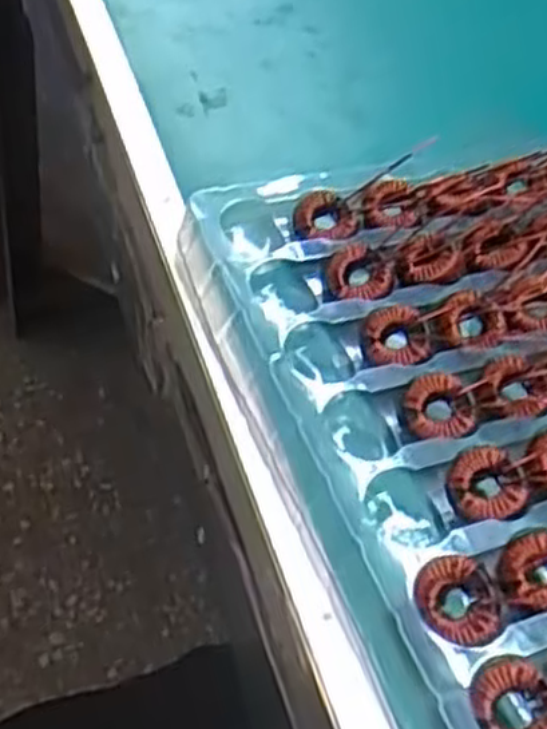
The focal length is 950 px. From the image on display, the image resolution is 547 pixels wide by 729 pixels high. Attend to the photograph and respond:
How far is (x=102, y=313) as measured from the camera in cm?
122.4

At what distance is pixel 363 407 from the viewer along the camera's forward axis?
35.5 centimetres

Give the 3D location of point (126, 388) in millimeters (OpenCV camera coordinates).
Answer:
(-189, 30, 1208)

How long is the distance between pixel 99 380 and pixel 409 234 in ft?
2.84

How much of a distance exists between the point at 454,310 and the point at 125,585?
0.78 metres

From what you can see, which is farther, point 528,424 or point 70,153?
point 70,153

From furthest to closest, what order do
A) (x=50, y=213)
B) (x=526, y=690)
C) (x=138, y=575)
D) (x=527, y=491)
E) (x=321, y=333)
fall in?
(x=50, y=213)
(x=138, y=575)
(x=321, y=333)
(x=527, y=491)
(x=526, y=690)

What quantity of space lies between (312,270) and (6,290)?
95.6 cm

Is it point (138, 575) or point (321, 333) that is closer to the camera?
point (321, 333)

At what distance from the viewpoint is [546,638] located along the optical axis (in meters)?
0.30

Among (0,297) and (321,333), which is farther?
(0,297)

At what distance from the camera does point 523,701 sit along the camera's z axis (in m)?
0.29

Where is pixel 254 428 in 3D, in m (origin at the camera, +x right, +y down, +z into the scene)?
(-0.007, 0.023, 0.354)

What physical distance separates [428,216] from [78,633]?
0.77 metres

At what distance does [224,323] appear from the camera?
373 mm

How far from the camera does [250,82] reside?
19.28 inches

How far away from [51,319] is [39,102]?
0.949 feet

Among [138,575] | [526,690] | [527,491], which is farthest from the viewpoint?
[138,575]

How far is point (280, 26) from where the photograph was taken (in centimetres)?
53.1

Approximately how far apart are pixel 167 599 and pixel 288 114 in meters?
0.74

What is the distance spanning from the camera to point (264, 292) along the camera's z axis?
1.260 feet

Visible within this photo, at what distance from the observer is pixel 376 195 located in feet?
1.36

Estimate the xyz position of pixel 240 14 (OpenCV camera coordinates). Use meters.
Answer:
(-0.019, -0.202, 0.531)
